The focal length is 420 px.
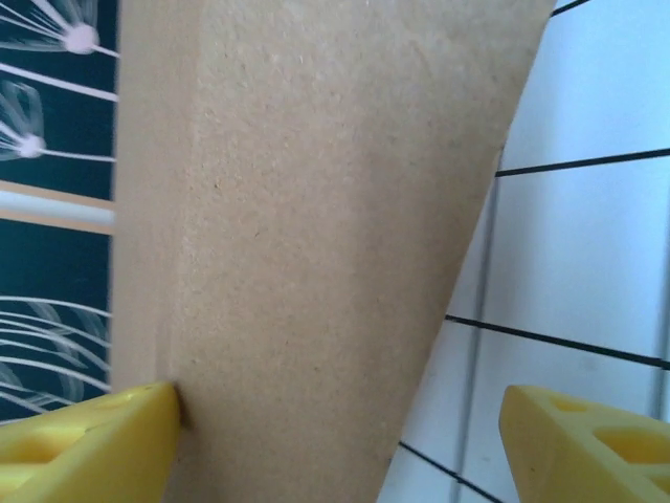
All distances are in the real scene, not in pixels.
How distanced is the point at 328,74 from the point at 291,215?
1.03 inches

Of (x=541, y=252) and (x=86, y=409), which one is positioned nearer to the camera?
(x=86, y=409)

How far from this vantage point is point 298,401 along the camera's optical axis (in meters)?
0.087

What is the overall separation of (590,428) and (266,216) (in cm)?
6.9

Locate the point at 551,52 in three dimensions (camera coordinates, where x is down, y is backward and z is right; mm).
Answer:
(-123, -252, 134)

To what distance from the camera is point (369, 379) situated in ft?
0.275

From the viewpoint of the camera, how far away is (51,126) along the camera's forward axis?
50.0 centimetres

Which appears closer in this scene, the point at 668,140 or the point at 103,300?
the point at 668,140

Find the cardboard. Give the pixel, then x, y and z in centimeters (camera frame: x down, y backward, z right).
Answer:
[315, 263], at (0.2, -8.1, -0.3)

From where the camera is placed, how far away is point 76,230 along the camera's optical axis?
1.701ft

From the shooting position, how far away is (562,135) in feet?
0.785

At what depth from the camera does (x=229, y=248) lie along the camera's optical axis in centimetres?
8.3

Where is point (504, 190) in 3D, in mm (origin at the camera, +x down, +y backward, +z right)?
(-41, -267, 111)

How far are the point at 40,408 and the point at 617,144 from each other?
637 millimetres

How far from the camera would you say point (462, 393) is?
10.68 inches

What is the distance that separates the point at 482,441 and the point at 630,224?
151mm

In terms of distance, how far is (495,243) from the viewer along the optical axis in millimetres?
266

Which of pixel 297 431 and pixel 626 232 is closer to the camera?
pixel 297 431
